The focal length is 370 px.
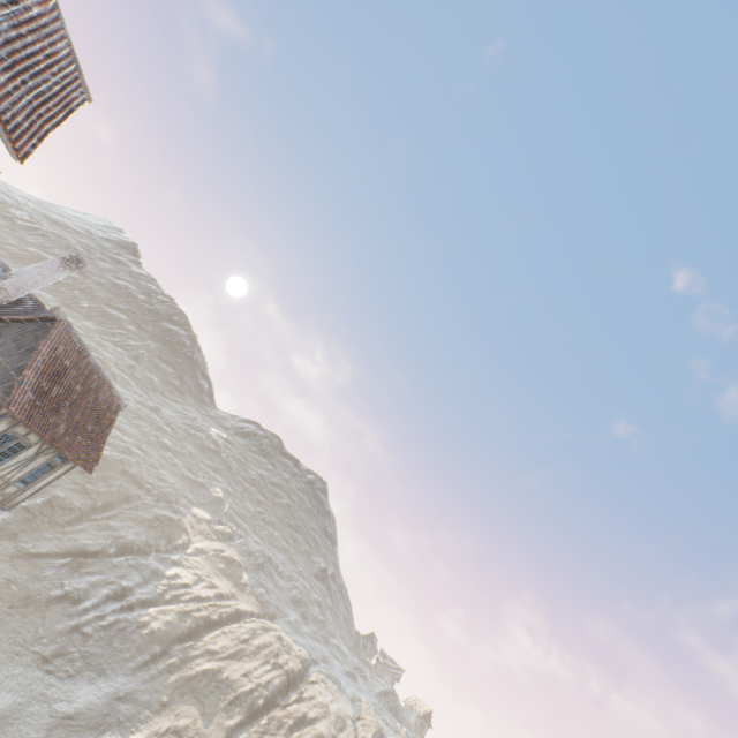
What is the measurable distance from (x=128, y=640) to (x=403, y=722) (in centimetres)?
5471

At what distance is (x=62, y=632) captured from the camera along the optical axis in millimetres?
27094

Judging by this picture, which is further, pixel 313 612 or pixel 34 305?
pixel 313 612

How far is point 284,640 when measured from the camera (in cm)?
4428

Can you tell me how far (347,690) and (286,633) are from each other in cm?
1300

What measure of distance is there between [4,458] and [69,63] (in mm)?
13422

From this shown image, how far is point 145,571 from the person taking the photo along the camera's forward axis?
3784 centimetres

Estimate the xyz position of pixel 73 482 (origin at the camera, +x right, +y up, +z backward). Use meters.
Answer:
(-31.86, -12.24, -39.75)

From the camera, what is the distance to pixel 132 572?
36.3m

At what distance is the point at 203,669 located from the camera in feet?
107

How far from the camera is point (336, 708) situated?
40000mm

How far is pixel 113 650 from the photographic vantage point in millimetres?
28812

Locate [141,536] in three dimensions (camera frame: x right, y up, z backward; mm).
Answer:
(-25825, -19026, -41844)

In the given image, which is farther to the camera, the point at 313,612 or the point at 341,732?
the point at 313,612

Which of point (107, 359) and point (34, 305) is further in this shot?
point (107, 359)

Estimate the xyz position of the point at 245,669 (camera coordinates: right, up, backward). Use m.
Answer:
(-12.04, -29.18, -35.84)

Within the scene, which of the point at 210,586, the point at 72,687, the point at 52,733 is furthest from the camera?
the point at 210,586

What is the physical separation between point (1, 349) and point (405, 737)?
6720cm

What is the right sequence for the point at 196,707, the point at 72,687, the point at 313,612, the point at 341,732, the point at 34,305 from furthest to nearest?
the point at 313,612 → the point at 341,732 → the point at 196,707 → the point at 72,687 → the point at 34,305

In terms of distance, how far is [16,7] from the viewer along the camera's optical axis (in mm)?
8570

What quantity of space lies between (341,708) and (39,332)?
48451 mm

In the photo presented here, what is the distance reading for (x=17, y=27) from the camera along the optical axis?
8.68m

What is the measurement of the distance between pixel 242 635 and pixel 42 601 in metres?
20.0
